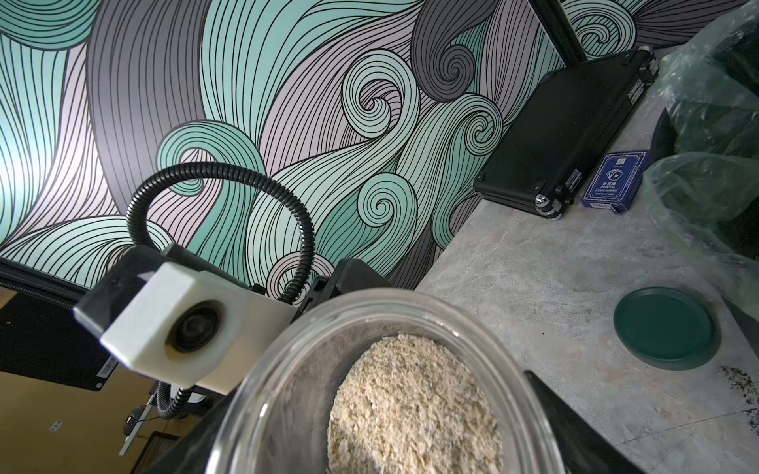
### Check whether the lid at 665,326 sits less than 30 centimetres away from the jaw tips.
No.

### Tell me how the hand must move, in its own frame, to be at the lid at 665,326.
Right 30.9 centimetres, down 13.1 centimetres, forward 16.2 centimetres.

